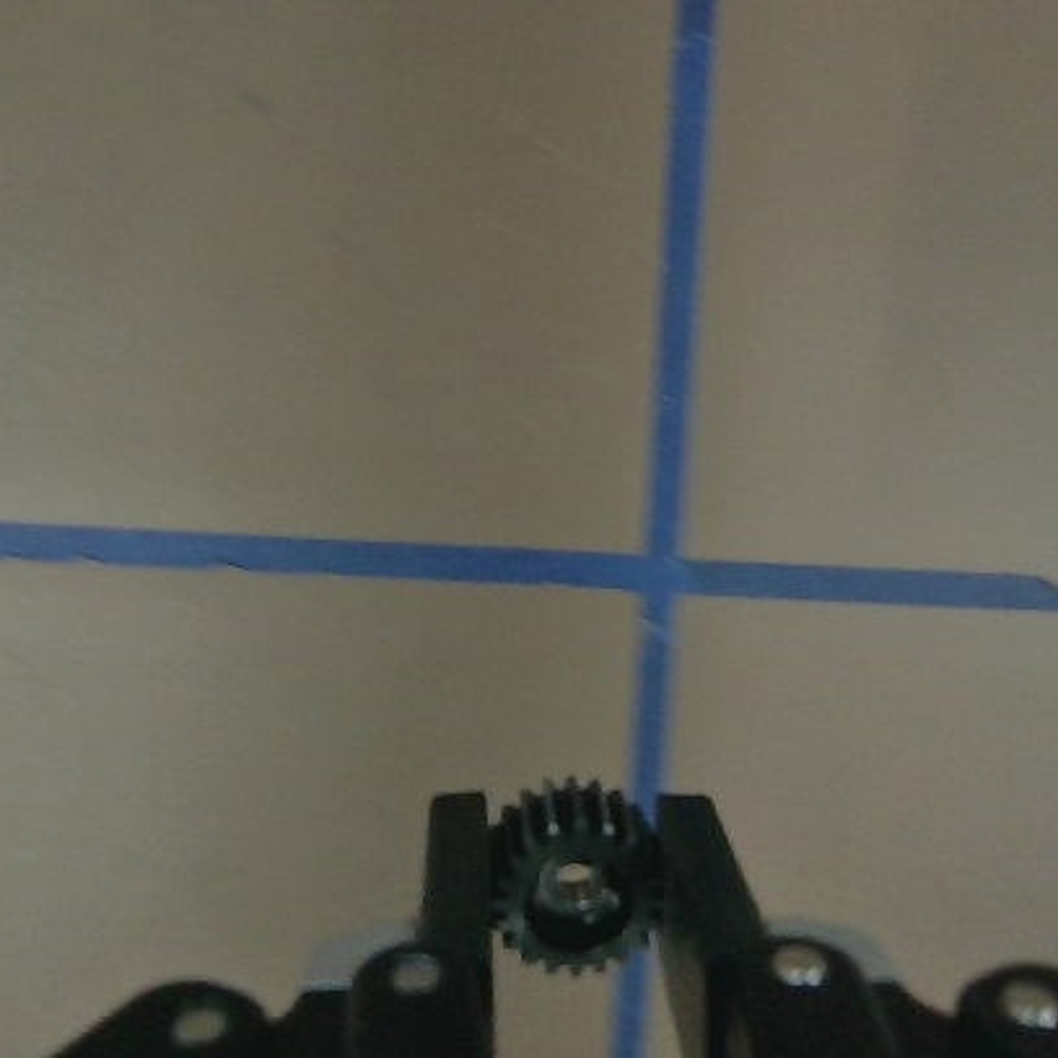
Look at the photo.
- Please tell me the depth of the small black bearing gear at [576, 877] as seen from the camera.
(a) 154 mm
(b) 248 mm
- (a) 154 mm
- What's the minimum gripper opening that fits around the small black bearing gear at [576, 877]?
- 19 mm.
